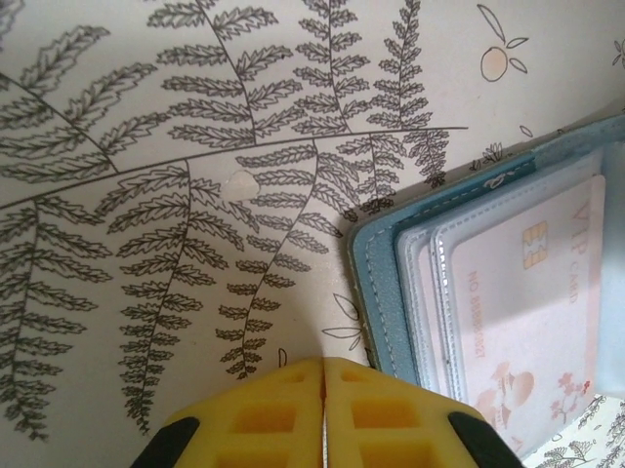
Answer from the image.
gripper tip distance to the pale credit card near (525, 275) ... 59mm.
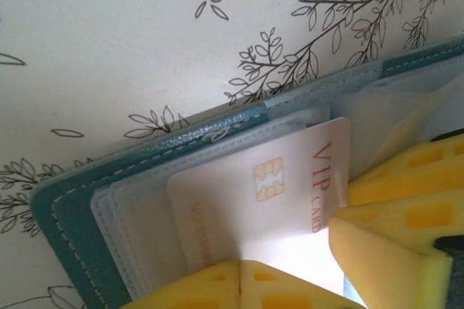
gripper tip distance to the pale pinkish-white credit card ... 22mm.
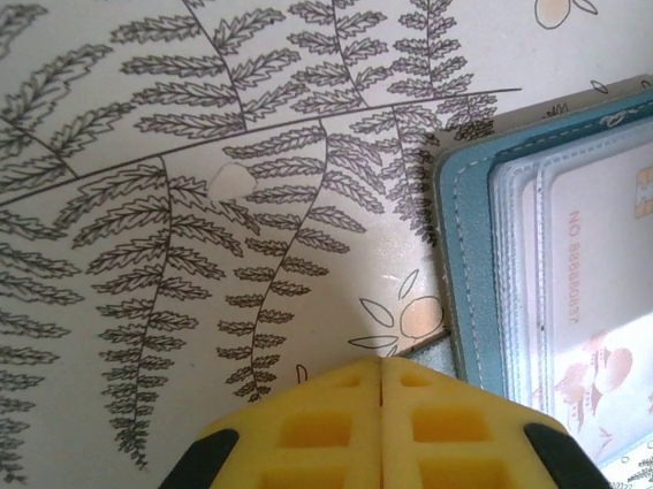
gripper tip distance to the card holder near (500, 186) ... 46mm.
